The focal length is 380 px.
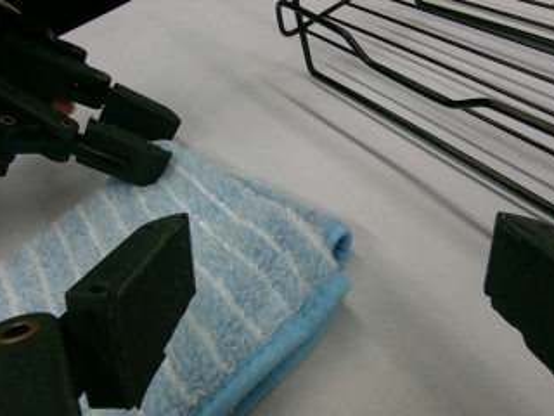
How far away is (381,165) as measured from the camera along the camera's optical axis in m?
0.194

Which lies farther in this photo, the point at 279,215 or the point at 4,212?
the point at 4,212

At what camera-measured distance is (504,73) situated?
21.1 centimetres

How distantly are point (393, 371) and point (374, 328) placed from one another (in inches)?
0.68

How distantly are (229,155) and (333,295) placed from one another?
0.117m

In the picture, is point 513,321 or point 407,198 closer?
point 513,321

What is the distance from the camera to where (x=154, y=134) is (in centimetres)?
22.6

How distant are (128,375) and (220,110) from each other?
0.687 feet

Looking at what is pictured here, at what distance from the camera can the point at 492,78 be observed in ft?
0.693

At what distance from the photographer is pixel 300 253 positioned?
149mm

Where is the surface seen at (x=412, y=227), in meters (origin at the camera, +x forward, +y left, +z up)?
(0.168, -0.063, -0.009)

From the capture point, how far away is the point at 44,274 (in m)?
0.192

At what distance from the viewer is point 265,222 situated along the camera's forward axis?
163 mm

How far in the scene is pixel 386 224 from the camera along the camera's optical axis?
0.173 meters

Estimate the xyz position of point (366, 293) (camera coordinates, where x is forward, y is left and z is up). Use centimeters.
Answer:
(15.6, -3.8, -3.6)

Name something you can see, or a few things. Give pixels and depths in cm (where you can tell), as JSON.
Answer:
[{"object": "folded light-blue striped towel", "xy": [225, 260], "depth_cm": 15.9}, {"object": "black wire rack", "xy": [501, 89]}]

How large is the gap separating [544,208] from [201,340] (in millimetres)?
154
